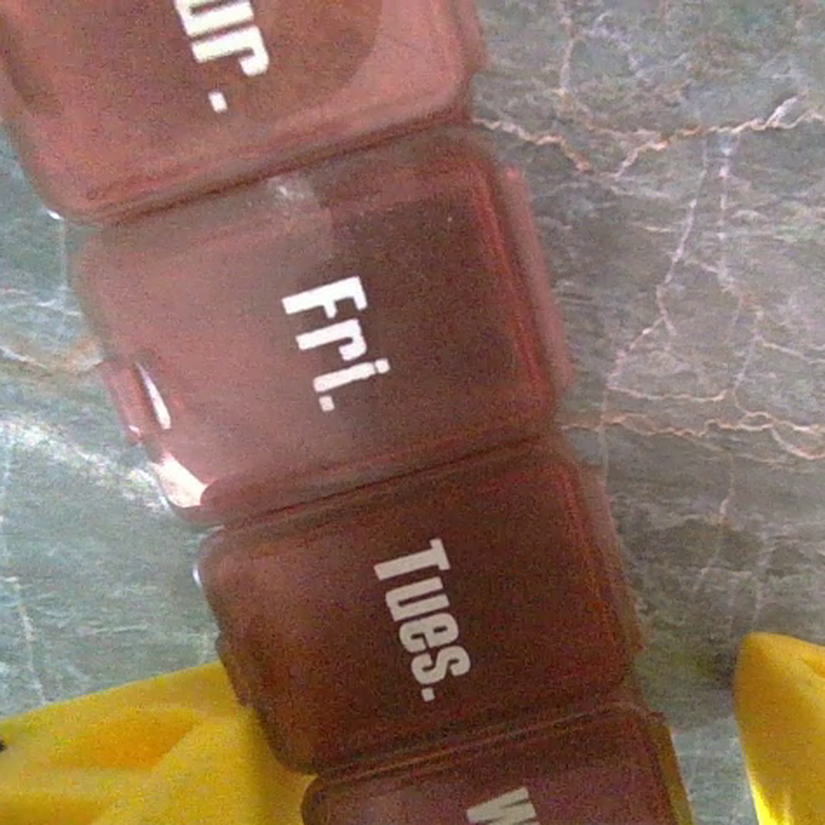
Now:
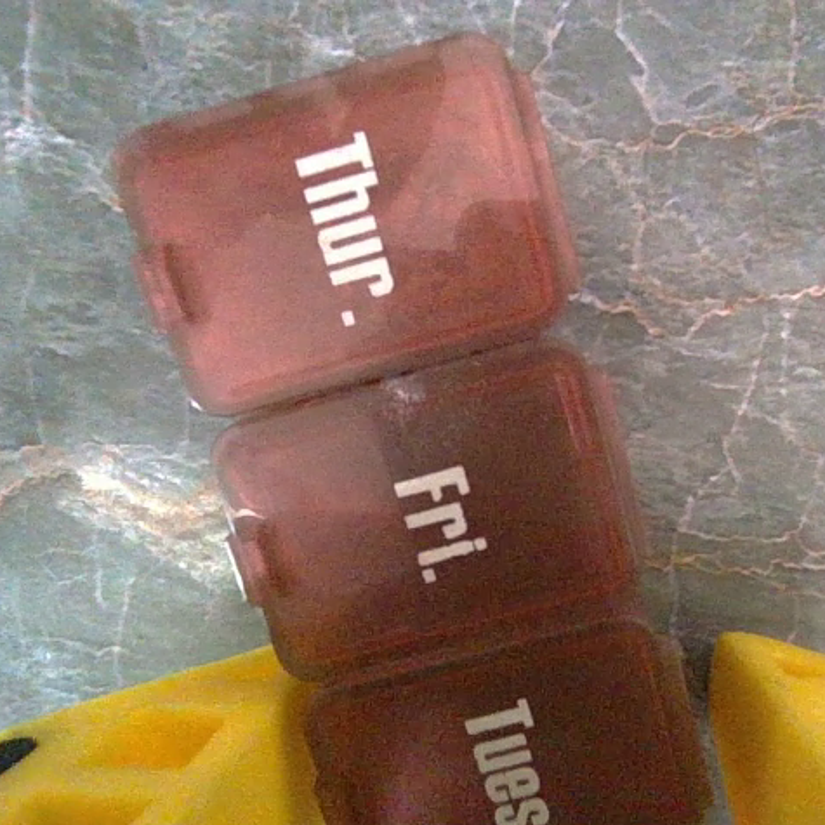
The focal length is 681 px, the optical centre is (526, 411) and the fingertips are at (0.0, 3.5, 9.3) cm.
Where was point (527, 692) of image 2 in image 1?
[441, 532]
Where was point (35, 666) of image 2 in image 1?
out of view
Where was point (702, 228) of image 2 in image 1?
[636, 48]
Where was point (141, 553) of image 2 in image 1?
[23, 413]
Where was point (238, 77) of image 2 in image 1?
out of view
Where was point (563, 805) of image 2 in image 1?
[484, 652]
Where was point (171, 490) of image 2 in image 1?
[50, 342]
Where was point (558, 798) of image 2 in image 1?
[478, 645]
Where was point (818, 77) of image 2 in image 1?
out of view
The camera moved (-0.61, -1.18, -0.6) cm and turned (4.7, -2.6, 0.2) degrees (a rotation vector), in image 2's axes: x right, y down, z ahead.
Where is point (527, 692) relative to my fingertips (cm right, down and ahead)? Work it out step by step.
Match in image 1: (441, 532)
Lens distortion: small
With the camera's turn undone = (441, 532) rotated by (-4.7, 2.6, -0.2) degrees = (472, 590)
Shift in y = 590 - 692 = -102 px
Pixels from centre = 590 - 411 = 179 px
Depth = (focal length * move down - pixels from centre * move ahead) / shift = (681 * (-1.18) - 179 * (-0.6)) / (-102) = (-803.58 - (-107.4)) / (-102) = -696.18 / (-102) = 6.8 cm
Right of the camera = (x - centre x) * depth / focal length = (527 - 526) * 6.8 / 681 = 0.0 cm
Down from the camera = (y - centre y) * depth / focal length = (692 - 411) * 6.8 / 681 = 2.8 cm
Offset = (right, down, depth) - fingertips = (0.0, 2.8, 6.8) - (0.0, 3.5, 9.3) = (0.0, -0.7, -2.5) cm
Would the fingertips close on that exact spot? maybe
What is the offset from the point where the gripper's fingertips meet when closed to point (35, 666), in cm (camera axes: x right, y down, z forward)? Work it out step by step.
Match in image 1: out of view, so can't triangulate
Depth by eye: about 9.2 cm
Right of the camera = (x - centre x) * depth / focal length = (35 - 526) * 9.2 / 681 = -6.6 cm
Down from the camera = (y - centre y) * depth / focal length = (666 - 411) * 9.2 / 681 = 3.4 cm
Offset = (right, down, depth) - fingertips = (-6.6, 3.4, 9.2) - (0.0, 3.5, 9.3) = (-6.6, -0.1, -0.1) cm
Would the fingertips close on that exact spot? no
